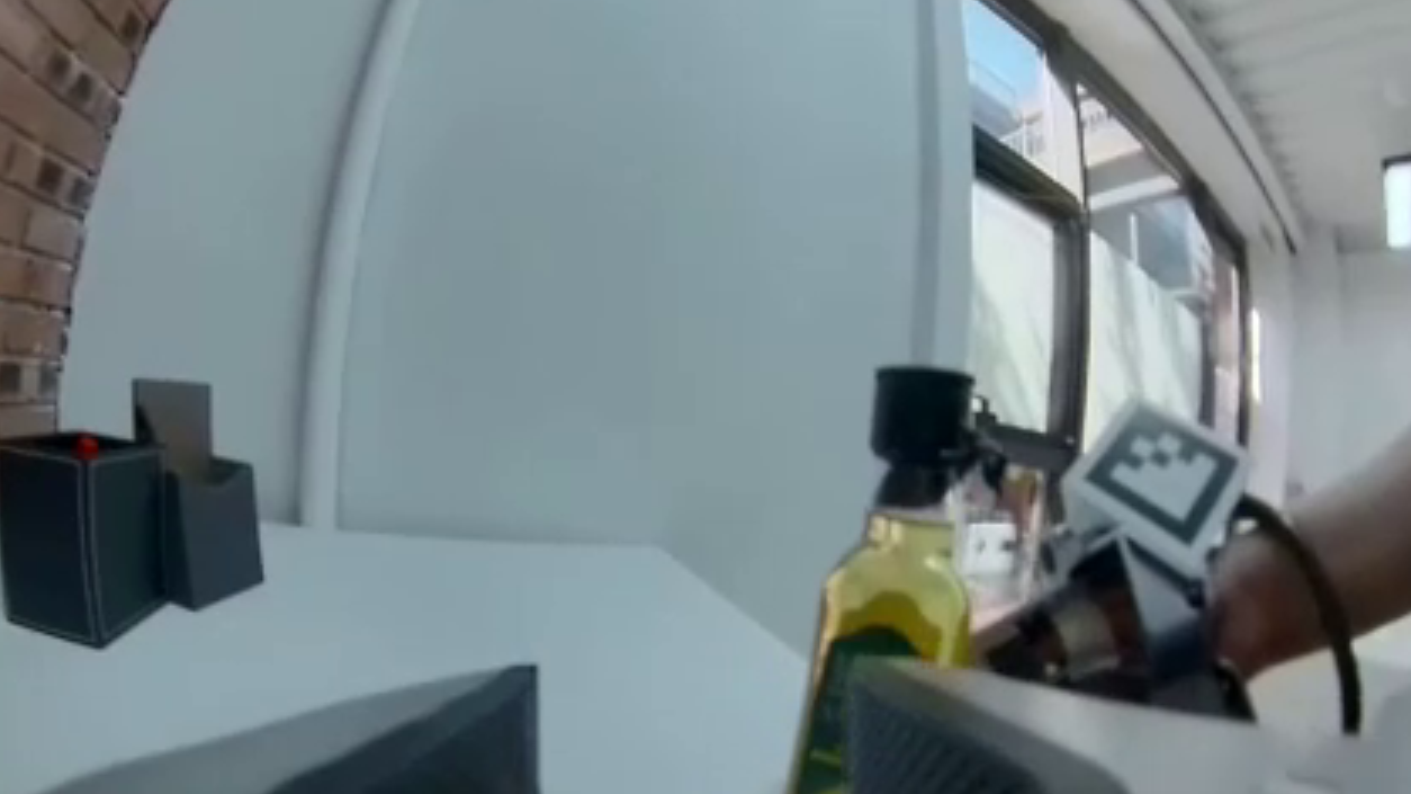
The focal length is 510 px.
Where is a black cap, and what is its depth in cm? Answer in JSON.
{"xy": [926, 410], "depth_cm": 15.3}
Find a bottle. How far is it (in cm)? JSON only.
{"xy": [896, 596], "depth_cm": 14.5}
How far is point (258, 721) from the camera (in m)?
0.20
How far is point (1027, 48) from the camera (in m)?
1.35
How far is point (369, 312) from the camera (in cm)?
54.9
